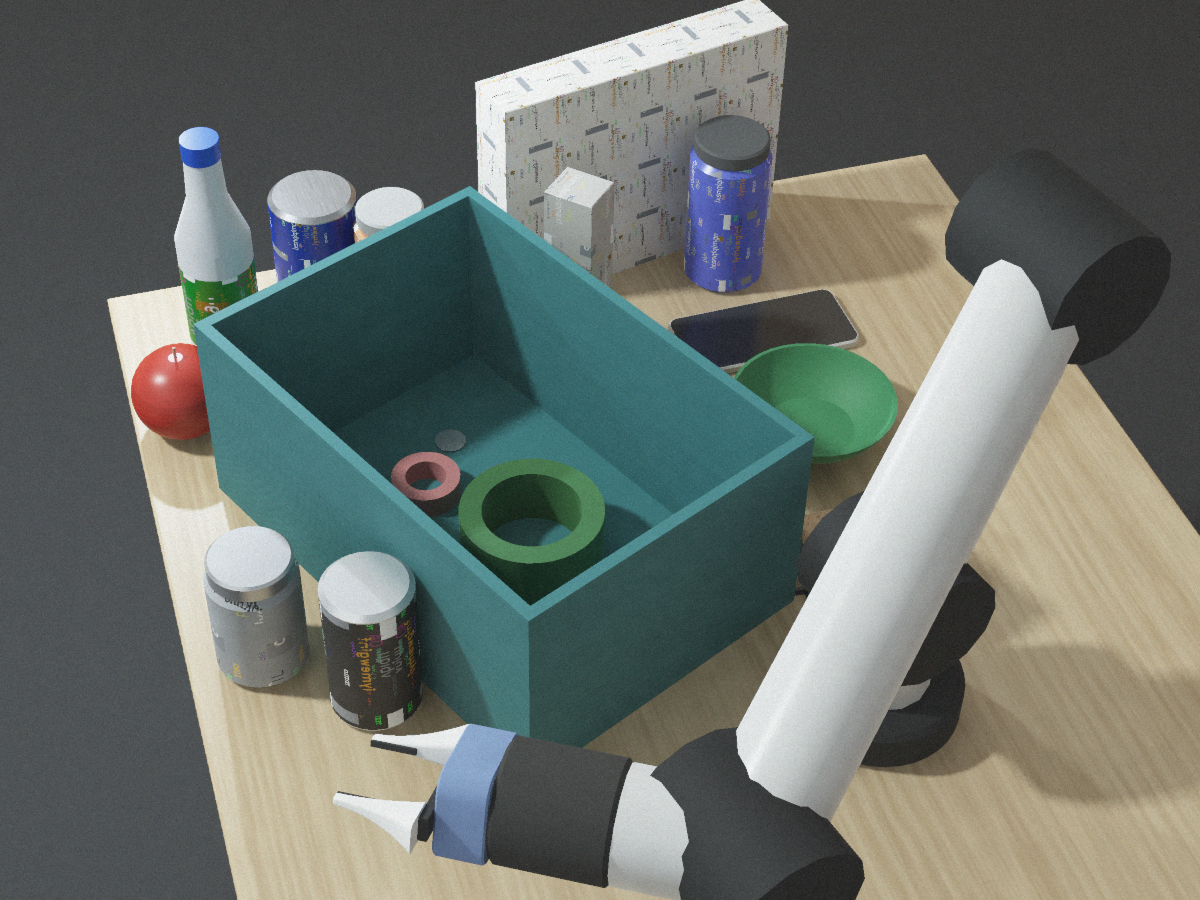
What is the depth value of point (429, 192) in m?
=> 2.89
Judge whether the jar at (727, 203) lies more than 2 metres away from the camera. Return a boolean.
=> false
From where this photo was taken, how far away is the coin at (450, 441) in m?
=> 1.65
